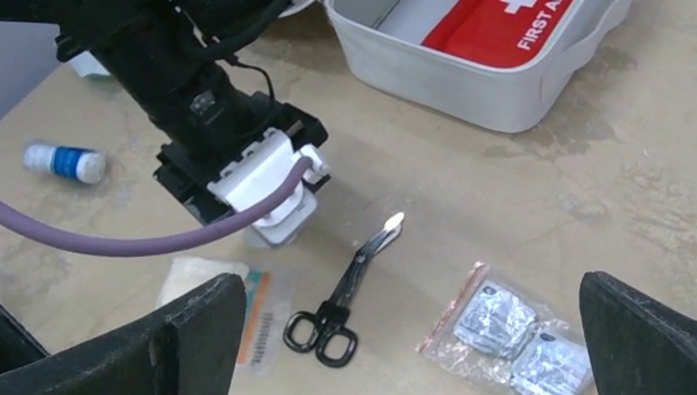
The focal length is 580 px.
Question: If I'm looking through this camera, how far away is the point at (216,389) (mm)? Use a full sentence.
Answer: From the viewpoint of this photo, the point at (216,389) is 131 mm away.

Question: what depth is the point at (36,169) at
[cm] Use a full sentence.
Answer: Relative to the camera, the point at (36,169) sits at a depth of 64.0 cm.

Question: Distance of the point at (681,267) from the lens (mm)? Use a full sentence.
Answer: From the viewpoint of this photo, the point at (681,267) is 413 mm away.

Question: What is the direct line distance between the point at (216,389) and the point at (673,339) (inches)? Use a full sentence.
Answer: A straight line from the point at (216,389) to the point at (673,339) would be 3.7 in long.

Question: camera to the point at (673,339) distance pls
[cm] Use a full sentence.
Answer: The distance from the camera to the point at (673,339) is 9.1 cm.

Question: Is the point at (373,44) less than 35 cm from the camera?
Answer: nope

